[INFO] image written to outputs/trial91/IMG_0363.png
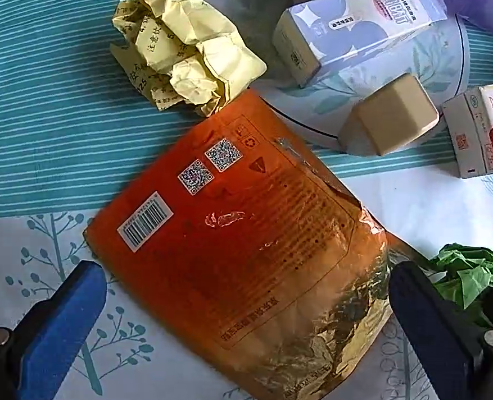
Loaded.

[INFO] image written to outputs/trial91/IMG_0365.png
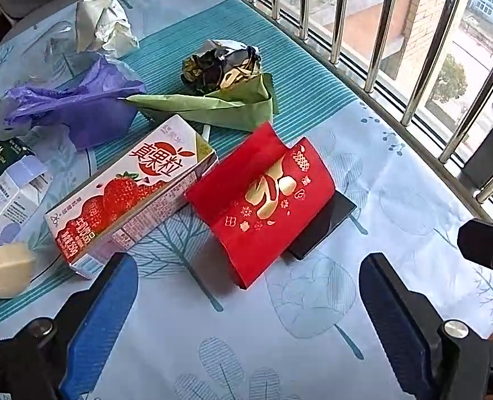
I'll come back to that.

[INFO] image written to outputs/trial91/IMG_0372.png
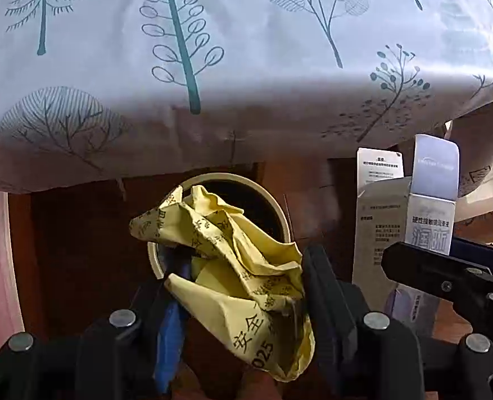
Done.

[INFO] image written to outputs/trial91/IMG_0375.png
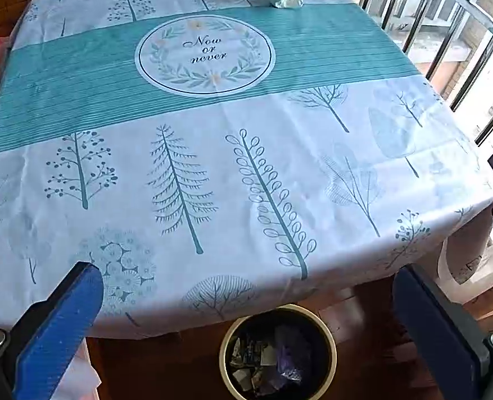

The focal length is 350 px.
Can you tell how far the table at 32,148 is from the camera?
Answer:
about 353 millimeters
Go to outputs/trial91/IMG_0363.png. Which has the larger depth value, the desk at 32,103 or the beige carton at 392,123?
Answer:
the desk
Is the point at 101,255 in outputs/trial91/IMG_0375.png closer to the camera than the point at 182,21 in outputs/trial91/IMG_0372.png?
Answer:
no
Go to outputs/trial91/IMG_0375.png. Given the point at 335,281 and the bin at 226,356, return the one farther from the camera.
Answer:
the bin at 226,356
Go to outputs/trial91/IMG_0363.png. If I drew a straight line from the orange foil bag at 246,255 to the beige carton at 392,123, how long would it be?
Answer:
about 91 millimeters
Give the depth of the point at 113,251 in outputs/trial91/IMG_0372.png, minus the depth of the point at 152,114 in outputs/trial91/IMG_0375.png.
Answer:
384 millimeters
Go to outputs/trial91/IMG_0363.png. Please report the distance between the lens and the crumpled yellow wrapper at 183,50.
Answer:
about 149 millimeters
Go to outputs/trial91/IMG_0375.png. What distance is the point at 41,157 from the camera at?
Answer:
about 349 millimeters
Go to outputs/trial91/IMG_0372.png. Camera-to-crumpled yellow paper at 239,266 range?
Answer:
about 108 millimeters
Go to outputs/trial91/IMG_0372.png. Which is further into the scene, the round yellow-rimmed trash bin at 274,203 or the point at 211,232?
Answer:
the round yellow-rimmed trash bin at 274,203
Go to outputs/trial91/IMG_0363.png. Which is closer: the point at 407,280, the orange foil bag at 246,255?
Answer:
the point at 407,280
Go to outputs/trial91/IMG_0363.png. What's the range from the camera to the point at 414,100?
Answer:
about 136 millimeters
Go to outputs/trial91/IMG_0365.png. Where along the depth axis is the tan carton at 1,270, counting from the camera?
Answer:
about 211 millimeters
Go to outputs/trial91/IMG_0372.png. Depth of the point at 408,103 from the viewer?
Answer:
about 227 millimeters
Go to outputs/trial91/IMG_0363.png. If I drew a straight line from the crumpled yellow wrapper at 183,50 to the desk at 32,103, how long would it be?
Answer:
about 99 millimeters
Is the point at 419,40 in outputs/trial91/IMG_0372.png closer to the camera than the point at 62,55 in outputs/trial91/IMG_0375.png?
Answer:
yes
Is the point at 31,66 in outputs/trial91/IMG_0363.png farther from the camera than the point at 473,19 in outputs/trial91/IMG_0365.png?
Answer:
no
